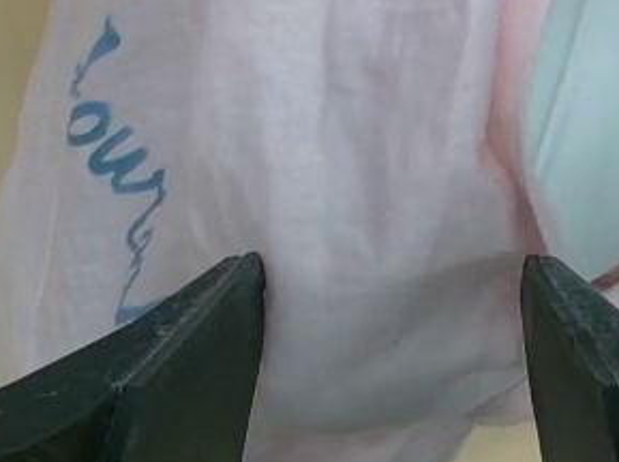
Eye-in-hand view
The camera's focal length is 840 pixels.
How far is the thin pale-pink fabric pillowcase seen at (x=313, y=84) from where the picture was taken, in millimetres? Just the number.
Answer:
145
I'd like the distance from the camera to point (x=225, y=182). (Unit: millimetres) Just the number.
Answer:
153
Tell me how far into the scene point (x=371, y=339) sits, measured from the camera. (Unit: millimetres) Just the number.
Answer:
159
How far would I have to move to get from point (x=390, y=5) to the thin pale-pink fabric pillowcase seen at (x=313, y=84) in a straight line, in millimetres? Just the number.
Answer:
19
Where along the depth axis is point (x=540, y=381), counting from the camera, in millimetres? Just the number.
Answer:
135
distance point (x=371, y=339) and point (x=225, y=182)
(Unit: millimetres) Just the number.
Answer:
40
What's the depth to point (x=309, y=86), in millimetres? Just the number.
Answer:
145
